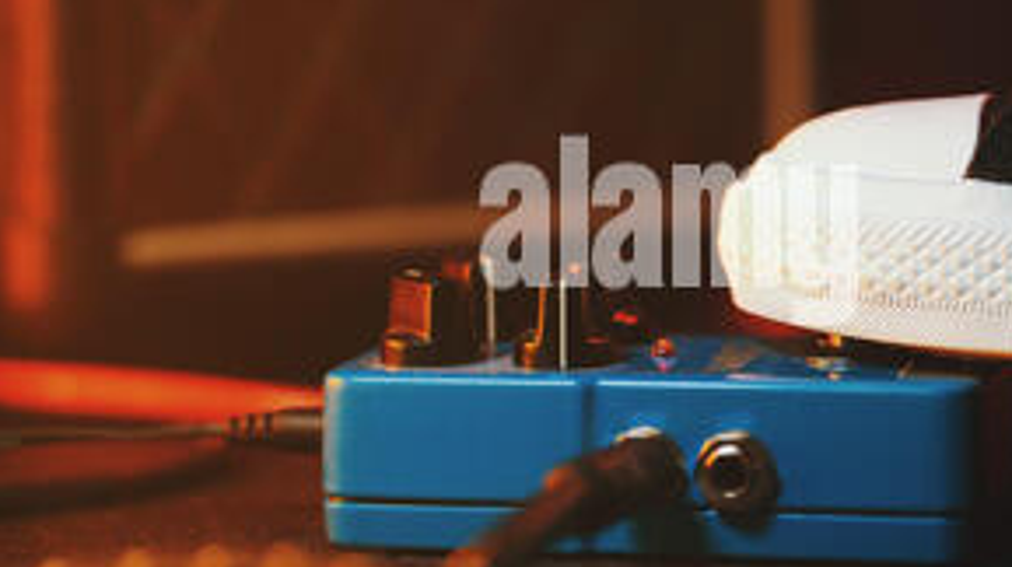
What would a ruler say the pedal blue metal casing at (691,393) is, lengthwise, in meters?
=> roughly 0.113 meters
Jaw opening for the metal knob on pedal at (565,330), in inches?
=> roughly 0.6 inches
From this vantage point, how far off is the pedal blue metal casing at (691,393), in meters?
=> roughly 0.374 meters
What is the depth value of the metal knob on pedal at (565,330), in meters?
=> roughly 0.387 meters
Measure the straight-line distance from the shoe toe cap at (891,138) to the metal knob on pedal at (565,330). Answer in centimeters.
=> roughly 7.1 centimeters
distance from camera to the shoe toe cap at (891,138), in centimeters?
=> roughly 39.8 centimeters
